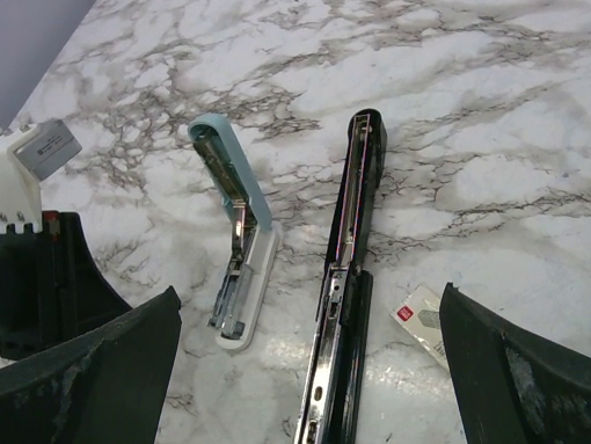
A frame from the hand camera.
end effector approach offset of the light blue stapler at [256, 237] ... 15.6 cm
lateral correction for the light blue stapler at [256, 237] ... left
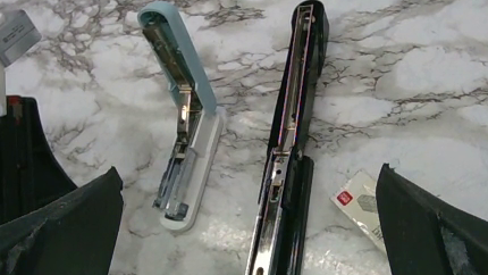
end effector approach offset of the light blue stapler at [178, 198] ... 9.9 cm
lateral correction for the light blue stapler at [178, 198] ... left
